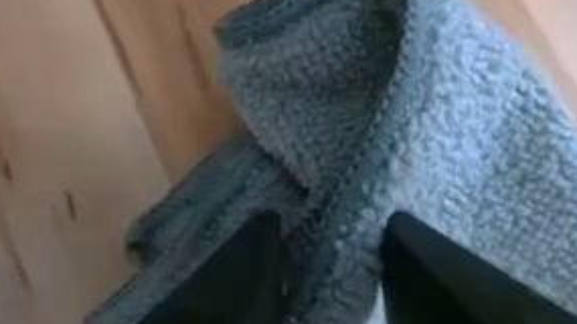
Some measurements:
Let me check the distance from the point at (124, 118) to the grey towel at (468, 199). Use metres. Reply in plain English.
They're about 0.084m apart.
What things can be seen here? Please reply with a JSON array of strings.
["blue-grey cloth", "wooden surface", "dark gripper fingers"]
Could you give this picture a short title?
Crumpled Cloth on Wood
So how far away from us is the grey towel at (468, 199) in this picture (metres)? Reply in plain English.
Its depth is about 0.114m.
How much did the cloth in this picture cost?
I can't tell its price from a photo.
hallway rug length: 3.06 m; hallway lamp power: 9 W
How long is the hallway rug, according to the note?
3.06 m
